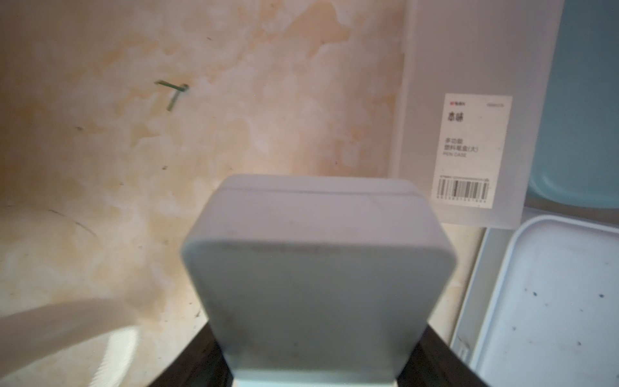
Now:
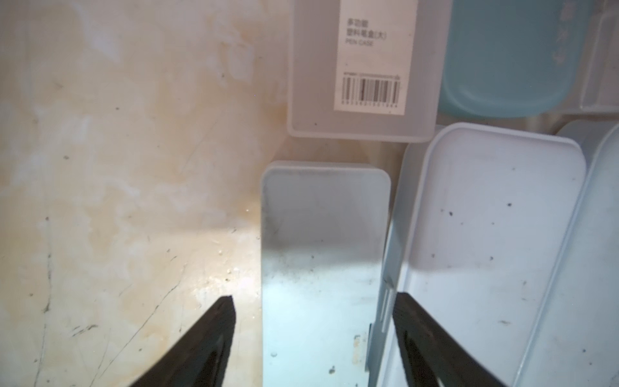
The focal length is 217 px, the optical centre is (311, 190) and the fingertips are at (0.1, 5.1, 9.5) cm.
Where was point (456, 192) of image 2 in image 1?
[542, 275]
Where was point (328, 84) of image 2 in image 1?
[426, 182]
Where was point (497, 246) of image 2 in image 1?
[586, 332]
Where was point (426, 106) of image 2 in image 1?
[512, 202]
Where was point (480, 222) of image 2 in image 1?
[567, 305]
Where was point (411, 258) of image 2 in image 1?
[491, 326]
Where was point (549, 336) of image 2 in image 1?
out of view
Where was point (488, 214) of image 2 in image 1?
[576, 300]
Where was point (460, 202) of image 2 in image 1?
[546, 285]
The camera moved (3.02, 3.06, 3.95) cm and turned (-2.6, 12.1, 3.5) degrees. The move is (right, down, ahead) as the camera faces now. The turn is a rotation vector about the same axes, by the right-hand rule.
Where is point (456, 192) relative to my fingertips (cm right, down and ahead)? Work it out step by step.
Same point in image 1: (542, 275)
Lens distortion: small, but non-square pixels can throw off triangulation
Estimated depth ~ 10.4 cm
Right of the camera = (x - centre x) * depth / focal length = (456 - 311) * 10.4 / 217 = 6.9 cm
Down from the camera = (y - centre y) * depth / focal length = (192 - 190) * 10.4 / 217 = 0.1 cm
From the fingertips = (right, down, depth) - fingertips = (6.9, 0.1, 10.4) - (0.1, 5.1, 9.5) = (6.8, -5.0, 0.9) cm
Between the fingers? no
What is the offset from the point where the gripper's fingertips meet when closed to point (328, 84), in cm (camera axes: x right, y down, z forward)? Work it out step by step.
Same point in image 1: (426, 182)
Lens distortion: small
Without the rotation = (426, 182) rotated by (2.6, -12.1, -3.5) degrees = (372, 168)
Parallax in y = 168 - 84 = 84 px
Pixels from centre = 168 - 190 = -22 px
Depth = (focal length * move down - pixels from centre * move ahead) / parallax = (217 * 3.06 - (-22) * 3.95) / 84 = (664.02 - (-86.9)) / 84 = 750.92 / 84 = 8.9 cm
Right of the camera ~ 0.7 cm
Down from the camera ~ -4.1 cm
From the fingertips = (right, down, depth) - fingertips = (0.7, -4.1, 8.9) - (0.1, 5.1, 9.5) = (0.6, -9.2, -0.6) cm
Between the fingers? no
